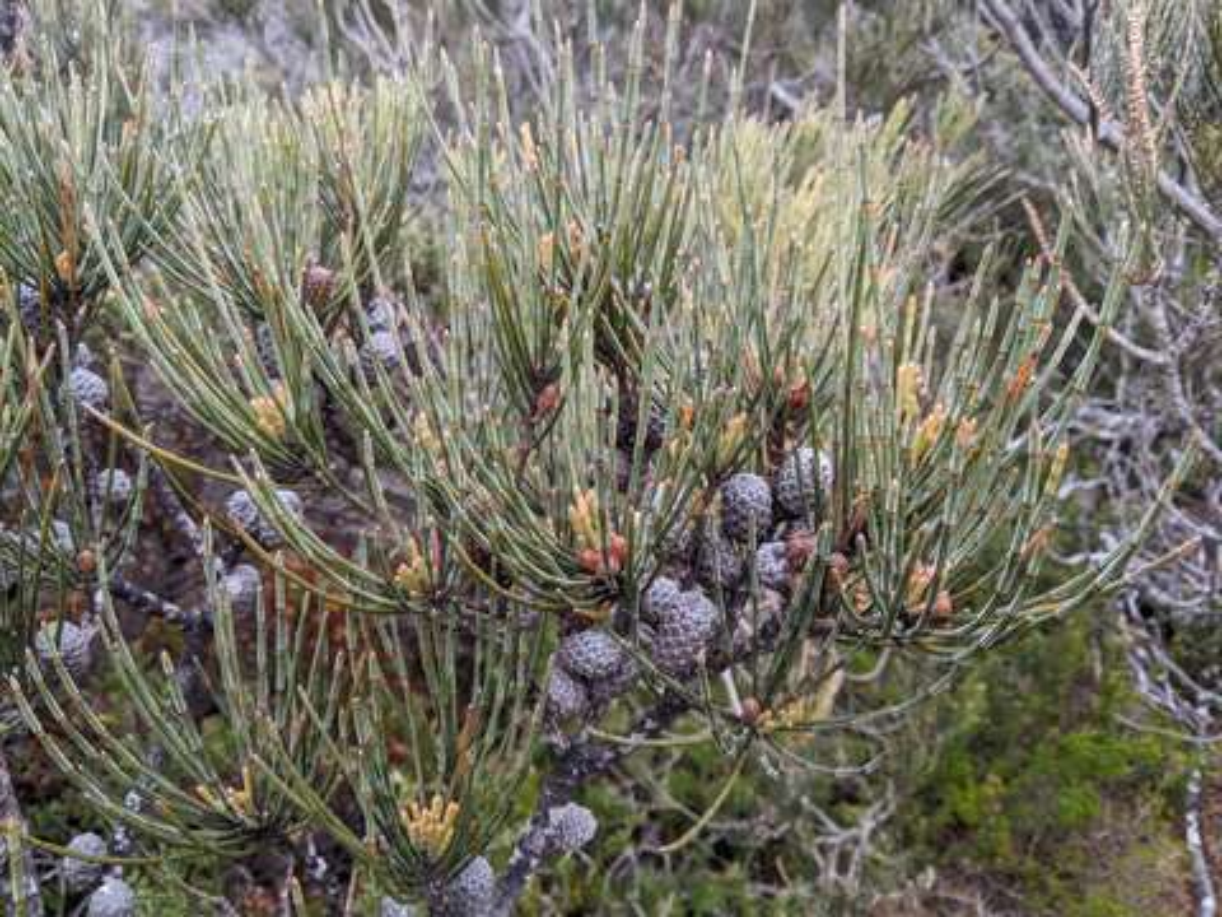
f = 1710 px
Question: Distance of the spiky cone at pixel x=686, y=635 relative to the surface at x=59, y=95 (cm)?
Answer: 25.9 centimeters

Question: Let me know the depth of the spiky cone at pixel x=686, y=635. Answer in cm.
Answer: 47.3 centimeters

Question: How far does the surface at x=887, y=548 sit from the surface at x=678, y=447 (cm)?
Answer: 6.1 centimeters

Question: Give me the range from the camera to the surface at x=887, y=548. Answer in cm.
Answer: 44.1 centimeters

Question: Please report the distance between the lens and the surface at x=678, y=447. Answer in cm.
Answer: 45.6 centimeters

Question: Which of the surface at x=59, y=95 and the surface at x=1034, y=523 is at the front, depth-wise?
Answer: The surface at x=1034, y=523

